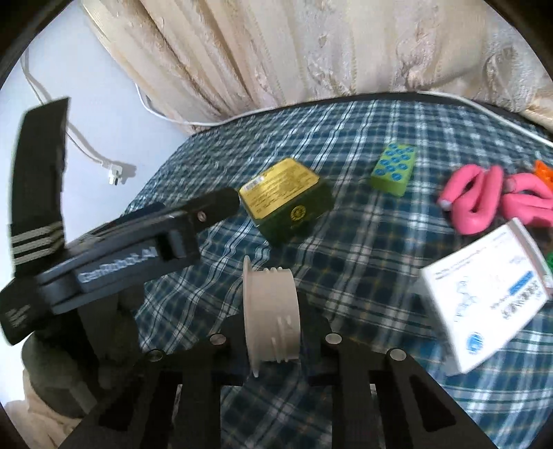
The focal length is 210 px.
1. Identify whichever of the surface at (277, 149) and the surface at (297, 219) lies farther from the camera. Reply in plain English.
The more distant is the surface at (277, 149).
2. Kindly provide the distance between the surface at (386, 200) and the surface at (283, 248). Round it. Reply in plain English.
I'd say 10 cm.
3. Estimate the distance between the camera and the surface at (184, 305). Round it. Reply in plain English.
That's 18 cm.
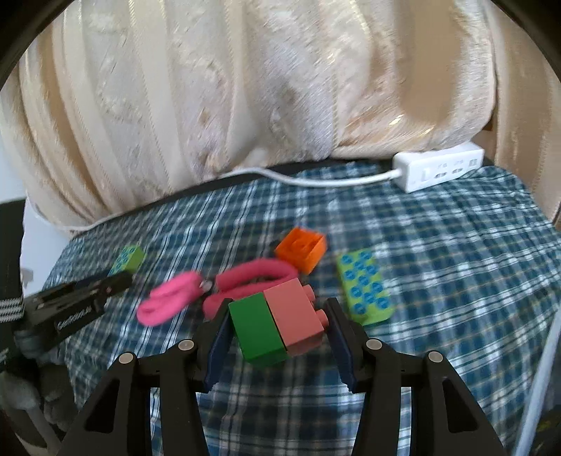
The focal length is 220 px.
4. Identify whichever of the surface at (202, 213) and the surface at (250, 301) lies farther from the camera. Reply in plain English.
The more distant is the surface at (202, 213).
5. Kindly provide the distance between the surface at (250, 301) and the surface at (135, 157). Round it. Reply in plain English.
I'd say 41 cm.
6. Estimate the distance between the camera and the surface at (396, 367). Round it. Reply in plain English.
That's 6 cm.
